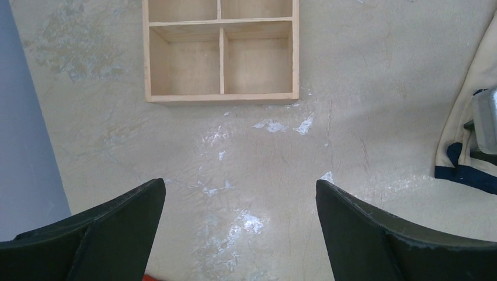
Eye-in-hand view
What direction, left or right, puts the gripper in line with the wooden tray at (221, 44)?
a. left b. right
a
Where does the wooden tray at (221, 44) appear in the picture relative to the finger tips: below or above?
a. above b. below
a
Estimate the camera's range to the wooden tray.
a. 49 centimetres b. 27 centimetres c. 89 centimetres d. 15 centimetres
b
